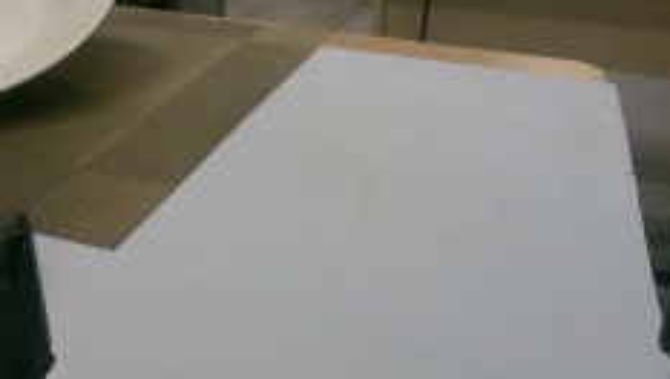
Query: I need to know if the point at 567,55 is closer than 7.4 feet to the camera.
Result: yes
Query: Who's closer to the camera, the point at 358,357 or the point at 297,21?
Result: point at 358,357
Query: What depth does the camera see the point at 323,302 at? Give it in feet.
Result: 0.7
